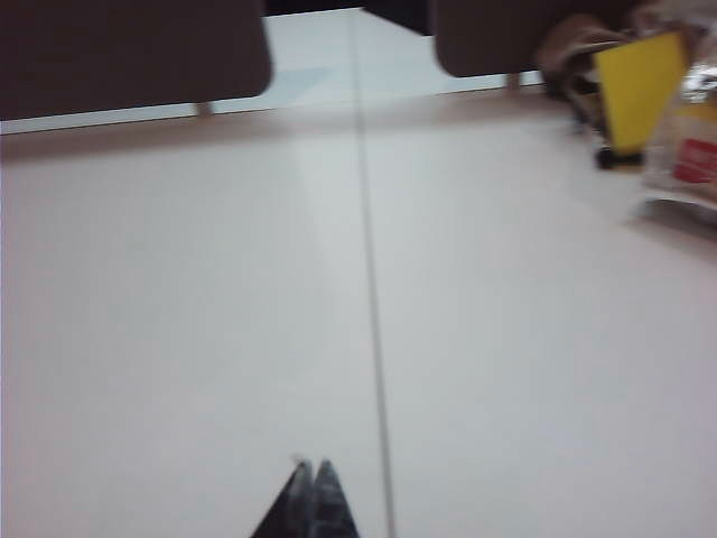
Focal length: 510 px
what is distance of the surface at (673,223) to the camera about 0.376 metres
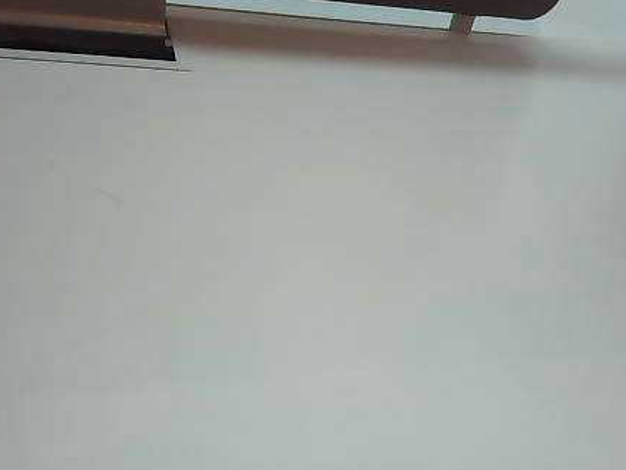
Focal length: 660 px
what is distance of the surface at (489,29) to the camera about 0.758 metres
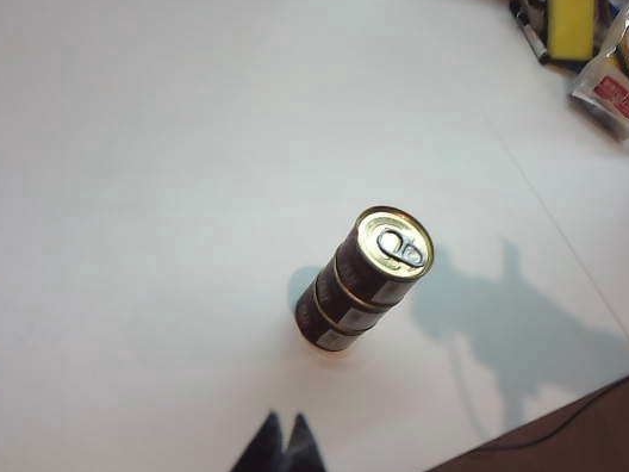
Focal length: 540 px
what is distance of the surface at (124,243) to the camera about 0.372 metres
